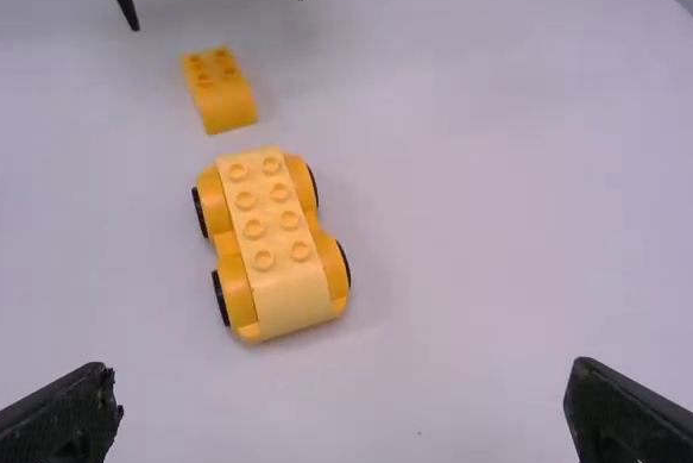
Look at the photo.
How far above or below the gripper's pointing line does the yellow block at [221, 92] sit in the in-hand camera, in cm?
Answer:
1.9 cm up
What forward distance along the tool axis separates the fingertips from the dark wheel at [195, 192], in cm?
Answer:
13.8 cm
If the hand keeps moving straight where it points, how far until the fingertips are level with the yellow block at [221, 92], in cm?
Answer:
20.4 cm
I need to line up with the yellow block at [221, 92]. How far sideways, in cm?
Answer:
6.9 cm left
